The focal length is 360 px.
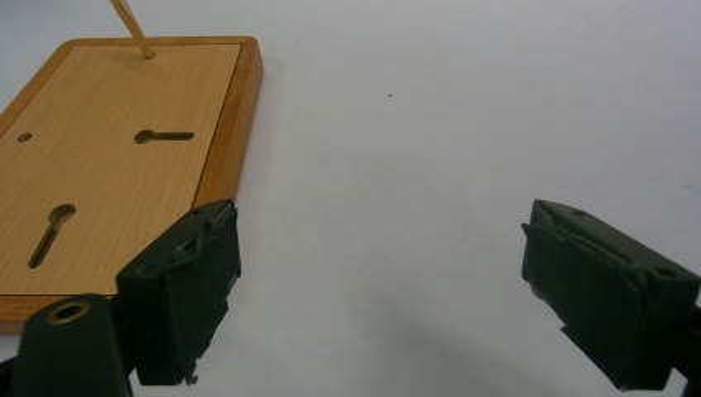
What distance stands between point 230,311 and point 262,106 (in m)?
0.122

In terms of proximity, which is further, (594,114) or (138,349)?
(594,114)

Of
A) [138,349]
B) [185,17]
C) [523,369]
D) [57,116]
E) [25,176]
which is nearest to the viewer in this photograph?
[138,349]

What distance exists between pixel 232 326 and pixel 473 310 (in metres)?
0.095

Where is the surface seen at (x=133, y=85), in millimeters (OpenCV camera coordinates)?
(-117, -61, 193)

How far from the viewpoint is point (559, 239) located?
78 millimetres

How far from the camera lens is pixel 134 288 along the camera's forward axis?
2.46 inches

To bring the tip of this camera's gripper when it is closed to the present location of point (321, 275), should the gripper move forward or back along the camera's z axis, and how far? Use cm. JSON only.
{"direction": "forward", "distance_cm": 3.9}

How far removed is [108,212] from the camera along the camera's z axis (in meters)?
0.145

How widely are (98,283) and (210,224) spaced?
0.257 ft

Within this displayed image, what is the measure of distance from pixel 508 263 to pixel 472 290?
0.85 inches

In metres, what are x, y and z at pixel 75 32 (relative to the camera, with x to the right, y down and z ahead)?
(-0.203, -0.123, 0.264)

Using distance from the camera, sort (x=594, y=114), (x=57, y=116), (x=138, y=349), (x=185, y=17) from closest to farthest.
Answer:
(x=138, y=349), (x=57, y=116), (x=594, y=114), (x=185, y=17)

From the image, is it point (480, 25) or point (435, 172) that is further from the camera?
point (480, 25)

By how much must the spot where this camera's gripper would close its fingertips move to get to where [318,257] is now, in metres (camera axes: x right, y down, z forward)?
(-0.023, 0.019, 0.044)

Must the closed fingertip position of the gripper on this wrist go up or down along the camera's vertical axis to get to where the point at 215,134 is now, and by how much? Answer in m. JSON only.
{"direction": "up", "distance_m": 0.037}

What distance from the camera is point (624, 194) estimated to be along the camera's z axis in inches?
6.90

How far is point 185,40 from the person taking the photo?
21.8 cm

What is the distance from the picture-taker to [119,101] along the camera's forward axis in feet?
0.609

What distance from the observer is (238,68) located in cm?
20.0

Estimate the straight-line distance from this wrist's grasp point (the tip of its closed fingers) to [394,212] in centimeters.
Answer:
5.8

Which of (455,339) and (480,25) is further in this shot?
(480,25)

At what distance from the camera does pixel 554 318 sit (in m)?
0.140

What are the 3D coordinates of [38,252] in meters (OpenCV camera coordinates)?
(-0.118, 0.021, 0.136)

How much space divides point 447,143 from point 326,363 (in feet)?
0.414

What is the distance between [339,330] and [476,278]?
61 millimetres

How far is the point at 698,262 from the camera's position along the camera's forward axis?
0.155 metres
